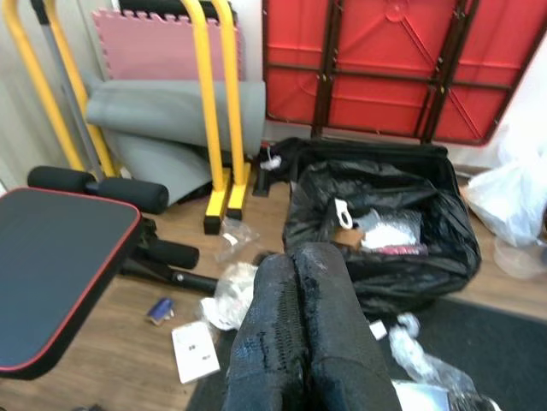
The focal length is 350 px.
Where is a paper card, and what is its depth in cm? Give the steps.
Location: (194, 350)
Opposite edges: (189, 323), (200, 377)
Size in pixels = sqrt((200 - 189)^2 + (377 - 323)^2) = 55 px
Physical size: about 14.6 cm
Depth = focal length * physical size / size in pixels = 350 * 14.6 / 55 = 92.9 cm
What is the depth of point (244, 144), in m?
1.260
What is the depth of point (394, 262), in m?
0.887
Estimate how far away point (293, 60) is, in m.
1.241
